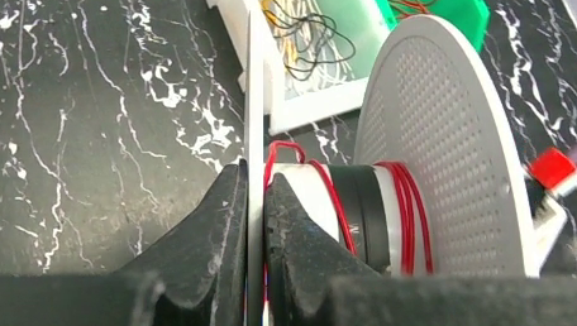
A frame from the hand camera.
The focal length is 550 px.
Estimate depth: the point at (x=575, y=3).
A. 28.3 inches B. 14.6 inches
A
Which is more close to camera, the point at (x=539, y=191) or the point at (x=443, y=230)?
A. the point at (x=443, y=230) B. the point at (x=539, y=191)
A
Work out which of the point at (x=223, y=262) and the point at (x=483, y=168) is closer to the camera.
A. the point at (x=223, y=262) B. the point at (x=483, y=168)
A
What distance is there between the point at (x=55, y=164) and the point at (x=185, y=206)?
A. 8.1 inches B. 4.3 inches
B
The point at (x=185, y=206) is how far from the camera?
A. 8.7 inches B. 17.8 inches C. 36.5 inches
B
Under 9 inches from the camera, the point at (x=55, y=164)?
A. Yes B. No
B
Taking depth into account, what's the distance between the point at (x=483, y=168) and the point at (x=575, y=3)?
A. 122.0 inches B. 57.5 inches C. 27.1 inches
C
